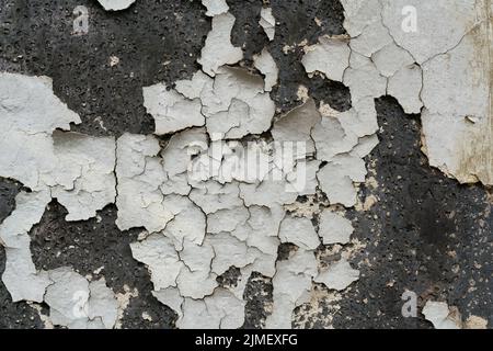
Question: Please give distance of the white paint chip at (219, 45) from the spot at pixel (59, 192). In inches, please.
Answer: 8.5 inches

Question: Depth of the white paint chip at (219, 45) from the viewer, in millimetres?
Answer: 1128 millimetres

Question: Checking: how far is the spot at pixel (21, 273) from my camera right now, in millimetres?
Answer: 1118 millimetres

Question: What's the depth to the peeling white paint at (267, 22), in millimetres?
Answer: 1131 millimetres

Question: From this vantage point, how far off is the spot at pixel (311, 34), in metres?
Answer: 1.135 metres

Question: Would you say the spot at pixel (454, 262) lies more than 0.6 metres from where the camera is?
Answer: yep

